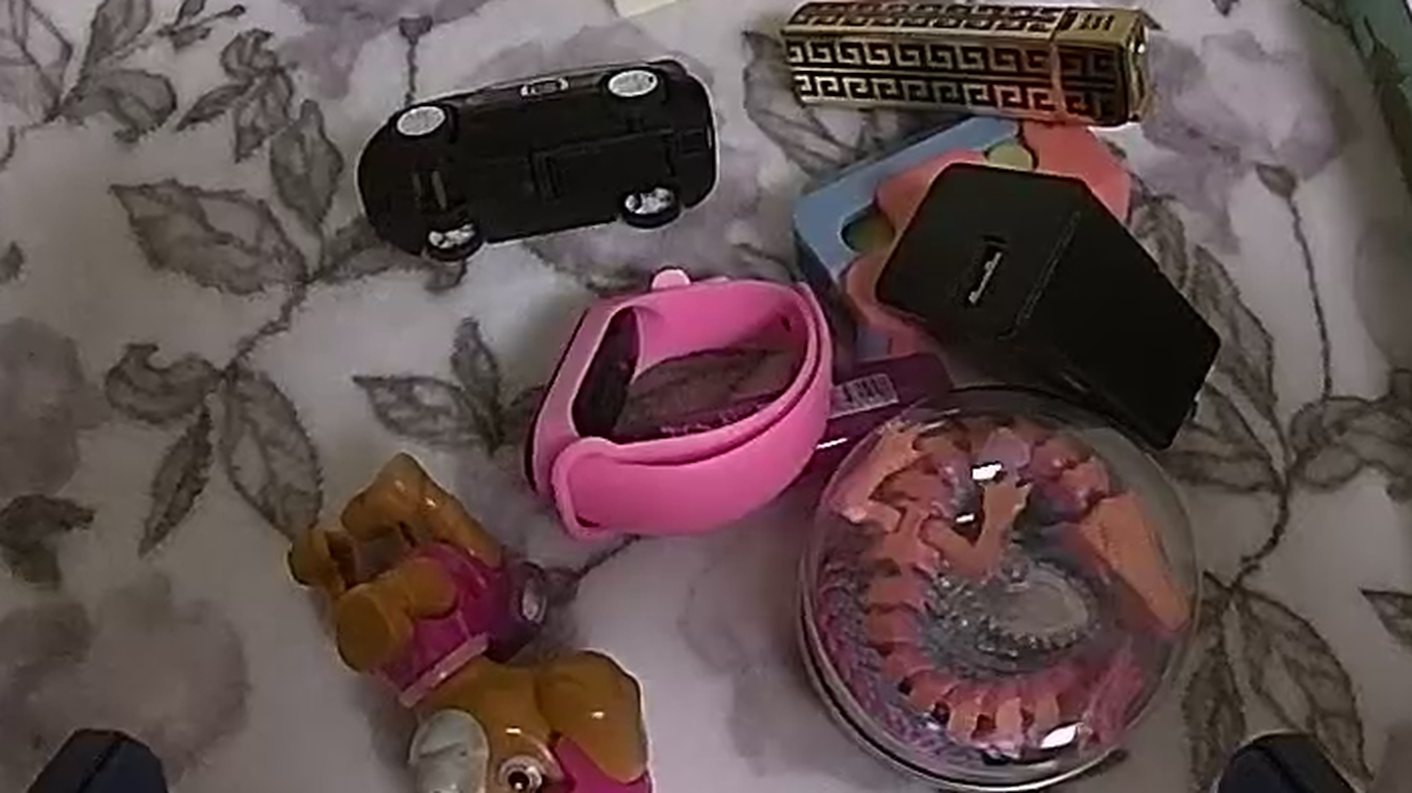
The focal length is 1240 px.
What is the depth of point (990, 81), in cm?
24.6
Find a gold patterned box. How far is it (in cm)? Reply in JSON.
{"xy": [963, 55], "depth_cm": 24.4}
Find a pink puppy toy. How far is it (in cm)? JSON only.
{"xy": [490, 689], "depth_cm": 18.8}
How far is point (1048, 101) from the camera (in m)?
0.24
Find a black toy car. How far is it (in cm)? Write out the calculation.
Pixel: (540, 155)
Opposite edges: (359, 196), (716, 130)
Size in pixels = sqrt((716 - 359)^2 + (196 - 130)^2) = 363 px
Physical size ≈ 7.5 cm
Depth = focal length * physical size / size in pixels = 1240 * 7.5 / 363 = 25.6 cm
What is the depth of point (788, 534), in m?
0.23
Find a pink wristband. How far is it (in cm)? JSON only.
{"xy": [681, 397], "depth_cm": 24.5}
